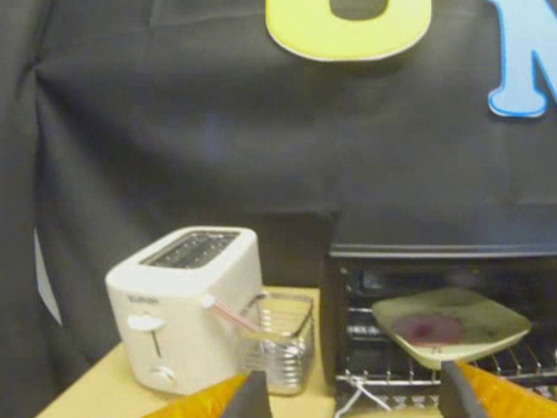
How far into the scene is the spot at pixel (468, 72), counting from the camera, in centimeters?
60.4 centimeters.
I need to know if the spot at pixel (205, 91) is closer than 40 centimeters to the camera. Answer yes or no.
No.
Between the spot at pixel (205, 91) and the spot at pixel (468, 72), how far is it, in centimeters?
49.0 centimeters.
